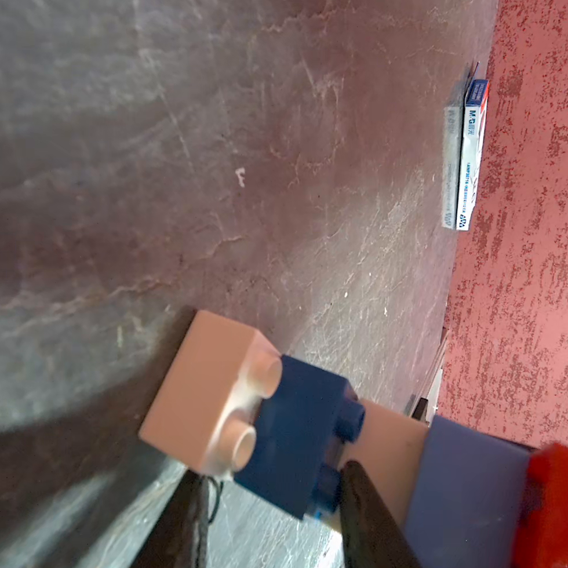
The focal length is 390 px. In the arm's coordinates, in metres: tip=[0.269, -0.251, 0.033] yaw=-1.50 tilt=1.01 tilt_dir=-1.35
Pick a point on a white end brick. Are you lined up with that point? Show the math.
White end brick: pixel (201, 397)
Going straight down, the gripper lands at: (272, 483)
Gap right in the picture ≈ -0.007 m
Gap up in the picture ≈ 0.023 m
Picture right, in the arm's axes = (cos(yaw), sin(yaw)) = (cos(-1.50), sin(-1.50)) = (0.071, -0.997)
Picture up, in the arm's axes = (-sin(yaw), cos(yaw)) = (0.997, 0.071)
Move = gap right × picture right + gap up × picture up = -0.007 × (0.071, -0.997) + 0.023 × (0.997, 0.071) = (0.022, 0.009) m
Goal = tip + move = (0.269, -0.251) + (0.022, 0.009) = (0.291, -0.242) m
Distance to move = √(0.022² + 0.009²) = 0.024 m
Lined up (within 0.02 m)? 0.024 ≥ 0.02, so no
